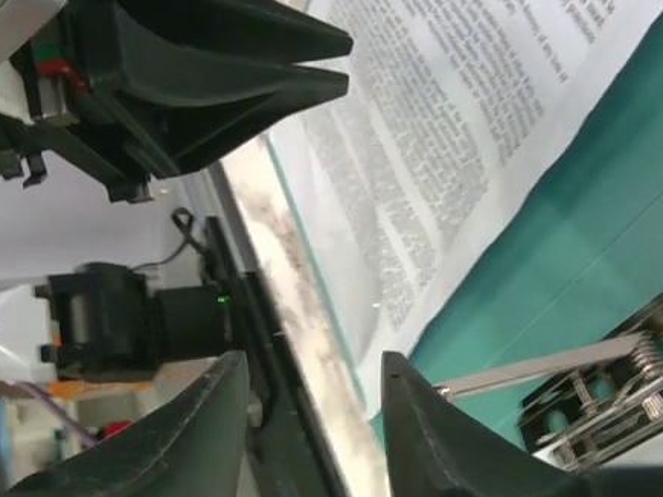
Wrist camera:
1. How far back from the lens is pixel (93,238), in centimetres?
78.2
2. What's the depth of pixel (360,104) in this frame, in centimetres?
29.9
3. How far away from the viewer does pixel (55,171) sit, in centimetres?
70.1
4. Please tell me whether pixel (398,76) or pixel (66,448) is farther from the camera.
pixel (66,448)
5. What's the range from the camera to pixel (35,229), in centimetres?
73.8
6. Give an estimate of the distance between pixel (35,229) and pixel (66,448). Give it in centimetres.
132.9
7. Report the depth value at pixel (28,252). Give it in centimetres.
75.5
